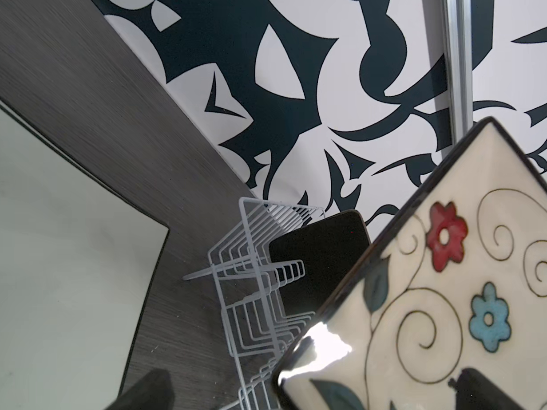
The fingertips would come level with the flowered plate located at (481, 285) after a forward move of 81 mm.
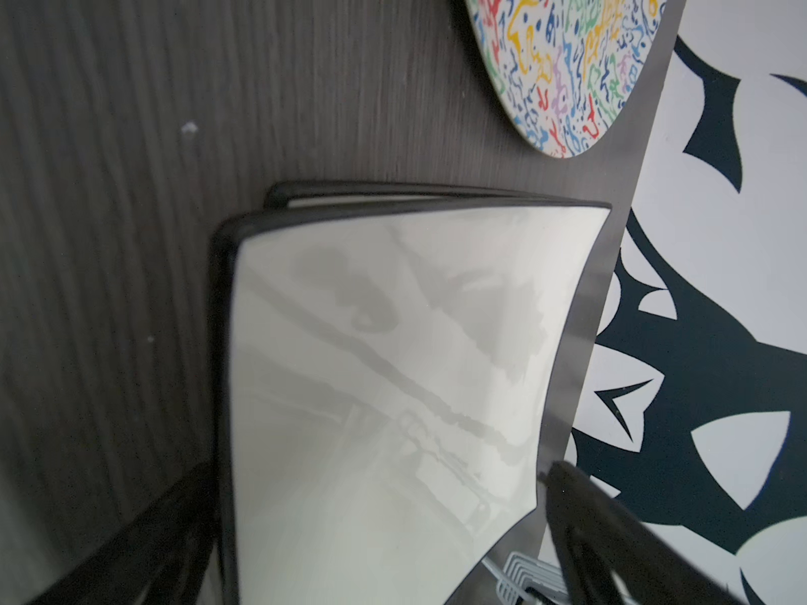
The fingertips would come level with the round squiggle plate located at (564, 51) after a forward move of 143 mm.
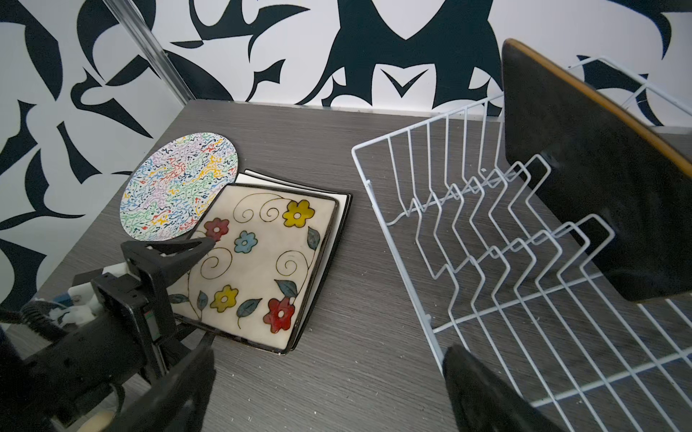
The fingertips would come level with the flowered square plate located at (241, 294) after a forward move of 185 mm.
